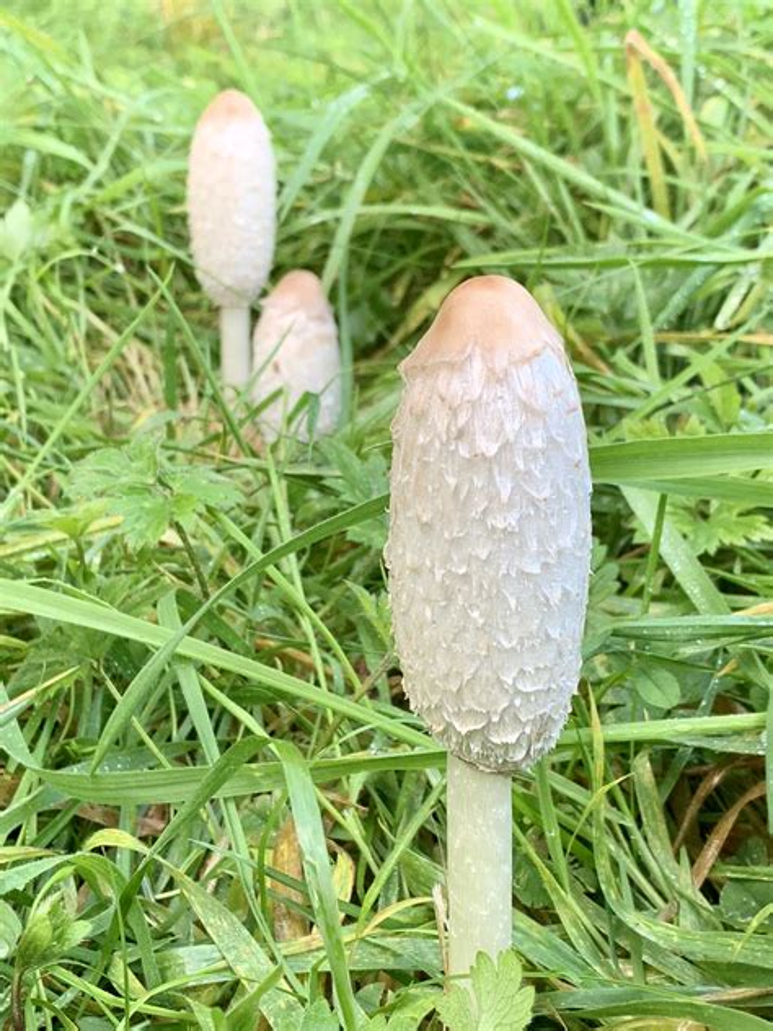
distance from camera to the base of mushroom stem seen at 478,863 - 37.2 cm.
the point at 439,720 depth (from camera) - 35.1 cm.
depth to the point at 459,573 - 33.6 cm.
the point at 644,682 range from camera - 42.7 cm.
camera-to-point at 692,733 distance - 41.8 cm.
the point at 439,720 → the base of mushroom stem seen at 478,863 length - 4.0 cm.
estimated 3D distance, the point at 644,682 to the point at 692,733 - 1.8 cm.
